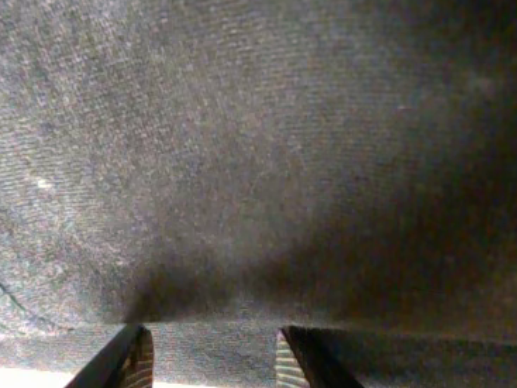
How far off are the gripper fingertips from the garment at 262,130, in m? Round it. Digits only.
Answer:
0.05
